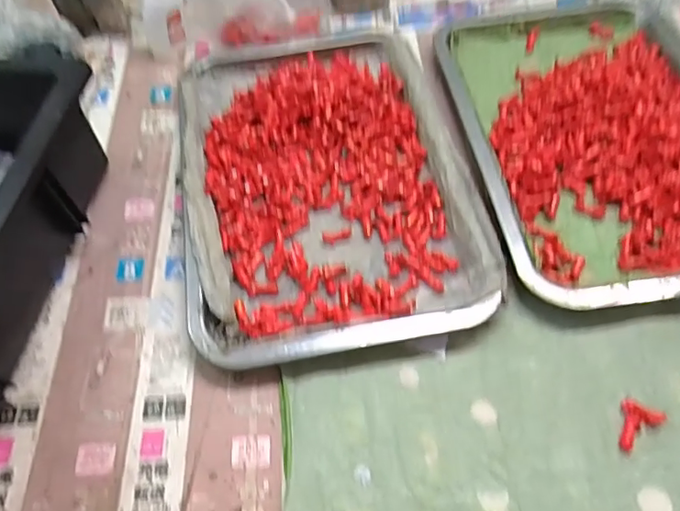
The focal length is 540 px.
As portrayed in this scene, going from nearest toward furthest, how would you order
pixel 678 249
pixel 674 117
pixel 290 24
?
pixel 678 249, pixel 674 117, pixel 290 24

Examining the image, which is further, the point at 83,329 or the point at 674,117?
the point at 674,117

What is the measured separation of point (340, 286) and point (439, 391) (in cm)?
9.6

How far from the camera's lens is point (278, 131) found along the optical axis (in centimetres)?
44.7

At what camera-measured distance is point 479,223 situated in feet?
1.265

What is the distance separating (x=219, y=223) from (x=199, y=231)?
0.072ft

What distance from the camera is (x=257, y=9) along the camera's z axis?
0.509m

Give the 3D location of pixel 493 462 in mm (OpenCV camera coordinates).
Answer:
(89, 121, 319)

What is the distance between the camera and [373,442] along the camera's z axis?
12.84 inches

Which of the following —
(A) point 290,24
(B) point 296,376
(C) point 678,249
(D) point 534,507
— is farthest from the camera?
(A) point 290,24

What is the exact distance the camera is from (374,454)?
1.059 feet

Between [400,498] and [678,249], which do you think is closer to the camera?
[400,498]

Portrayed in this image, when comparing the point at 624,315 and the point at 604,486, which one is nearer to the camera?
the point at 604,486

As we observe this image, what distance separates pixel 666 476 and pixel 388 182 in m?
0.260

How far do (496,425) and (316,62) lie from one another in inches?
13.73

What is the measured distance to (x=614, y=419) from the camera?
12.99 inches

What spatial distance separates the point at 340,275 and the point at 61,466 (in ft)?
0.700

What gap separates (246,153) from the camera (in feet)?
1.451

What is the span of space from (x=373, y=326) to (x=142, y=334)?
16.0cm

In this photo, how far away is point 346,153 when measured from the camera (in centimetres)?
44.3

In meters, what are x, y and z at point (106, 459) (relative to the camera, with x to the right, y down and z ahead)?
(-0.143, 0.125, 0.325)

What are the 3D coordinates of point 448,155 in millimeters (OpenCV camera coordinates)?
(84, -77, 421)

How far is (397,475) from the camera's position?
1.037ft
